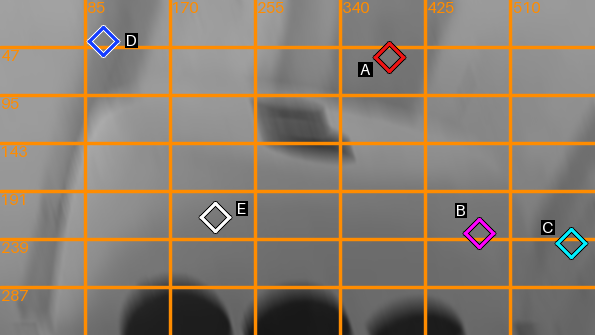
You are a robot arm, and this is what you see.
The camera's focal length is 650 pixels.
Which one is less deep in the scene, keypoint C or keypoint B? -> keypoint B
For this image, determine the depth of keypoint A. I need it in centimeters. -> about 17.0 cm
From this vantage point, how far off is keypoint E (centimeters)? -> about 9.1 cm
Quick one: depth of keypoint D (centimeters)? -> about 16.2 cm
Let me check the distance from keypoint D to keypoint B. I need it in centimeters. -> about 10.7 cm
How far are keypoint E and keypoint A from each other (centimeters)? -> about 9.2 cm
